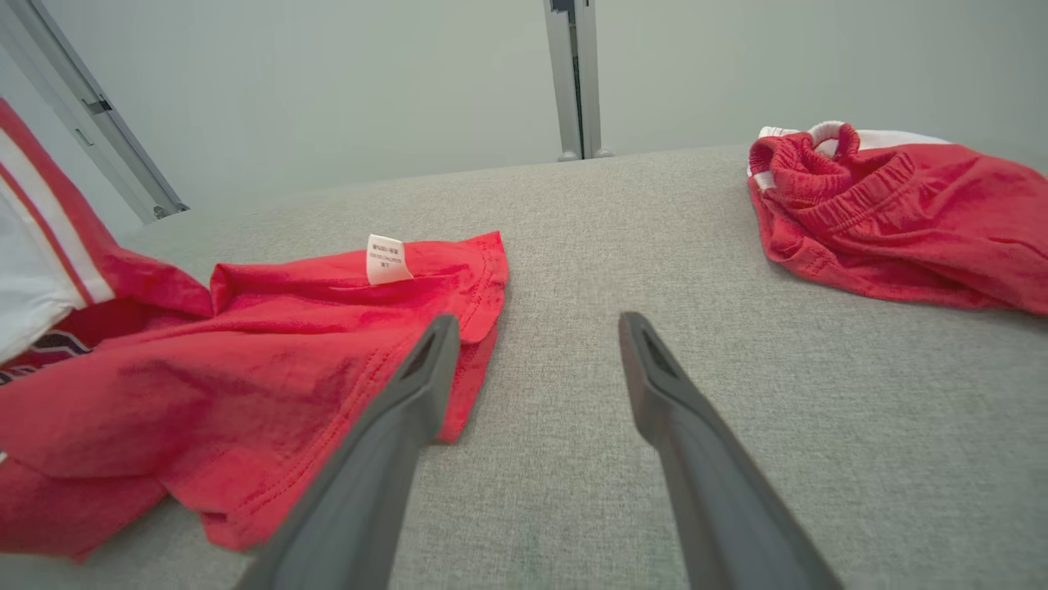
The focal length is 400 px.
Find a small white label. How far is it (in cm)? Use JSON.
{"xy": [387, 260], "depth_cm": 22.8}
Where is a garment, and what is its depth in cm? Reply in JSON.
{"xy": [904, 218], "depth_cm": 19.5}
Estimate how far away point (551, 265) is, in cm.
27.3
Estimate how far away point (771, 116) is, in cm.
68.7
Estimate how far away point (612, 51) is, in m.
0.660
